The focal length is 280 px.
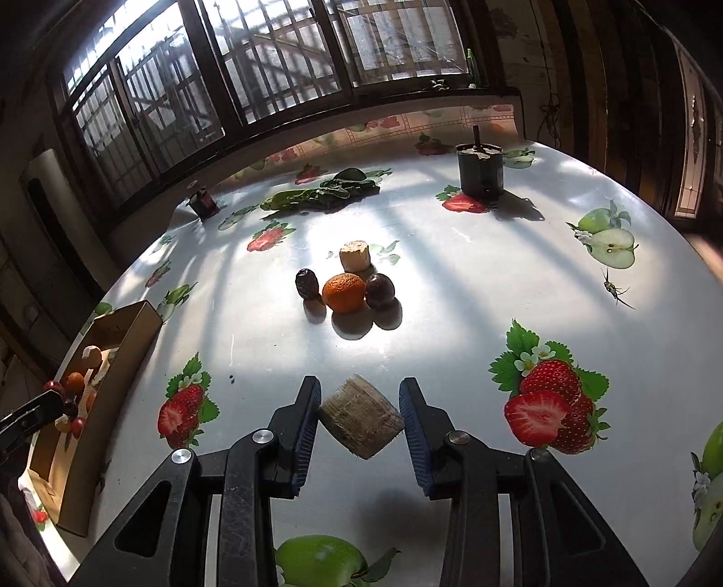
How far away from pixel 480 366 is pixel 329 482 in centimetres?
10.9

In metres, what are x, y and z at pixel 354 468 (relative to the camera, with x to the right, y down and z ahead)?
(-0.001, 0.084, 0.131)

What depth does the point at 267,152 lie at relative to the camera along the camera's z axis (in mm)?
1091

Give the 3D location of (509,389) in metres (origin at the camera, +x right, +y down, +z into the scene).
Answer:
(0.087, 0.044, 0.137)

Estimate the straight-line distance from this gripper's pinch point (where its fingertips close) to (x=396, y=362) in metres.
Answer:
0.05

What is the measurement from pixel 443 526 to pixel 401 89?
139.8 cm

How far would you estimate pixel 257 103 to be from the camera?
3.423 feet

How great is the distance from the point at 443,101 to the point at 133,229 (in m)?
1.95

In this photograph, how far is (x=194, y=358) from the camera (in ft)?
0.74

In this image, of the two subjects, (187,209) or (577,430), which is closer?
(577,430)

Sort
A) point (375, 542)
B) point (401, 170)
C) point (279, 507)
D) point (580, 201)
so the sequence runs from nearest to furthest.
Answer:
point (375, 542) < point (279, 507) < point (580, 201) < point (401, 170)

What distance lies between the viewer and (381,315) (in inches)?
8.05

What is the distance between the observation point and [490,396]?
0.14 metres

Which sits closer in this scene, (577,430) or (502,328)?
(577,430)

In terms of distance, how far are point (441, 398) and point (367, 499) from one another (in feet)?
0.23

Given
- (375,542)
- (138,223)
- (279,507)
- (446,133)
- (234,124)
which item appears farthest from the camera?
(138,223)

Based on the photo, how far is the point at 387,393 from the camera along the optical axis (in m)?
0.16

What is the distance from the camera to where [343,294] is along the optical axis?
203 millimetres

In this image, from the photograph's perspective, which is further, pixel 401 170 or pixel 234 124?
pixel 234 124

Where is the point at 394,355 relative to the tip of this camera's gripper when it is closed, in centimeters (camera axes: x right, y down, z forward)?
(2.3, -0.8, 4.8)

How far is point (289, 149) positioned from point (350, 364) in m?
0.59

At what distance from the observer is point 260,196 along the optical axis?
550 millimetres

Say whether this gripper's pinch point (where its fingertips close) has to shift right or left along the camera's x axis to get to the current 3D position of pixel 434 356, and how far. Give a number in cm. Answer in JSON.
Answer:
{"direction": "right", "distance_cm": 4.7}

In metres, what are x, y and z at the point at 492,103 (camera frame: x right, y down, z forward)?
(0.593, -0.913, 0.848)

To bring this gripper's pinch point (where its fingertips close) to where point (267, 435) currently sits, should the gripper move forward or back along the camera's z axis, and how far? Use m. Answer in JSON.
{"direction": "back", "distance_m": 0.052}

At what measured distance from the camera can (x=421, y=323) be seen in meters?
0.19

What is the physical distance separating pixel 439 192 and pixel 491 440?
31.4 centimetres
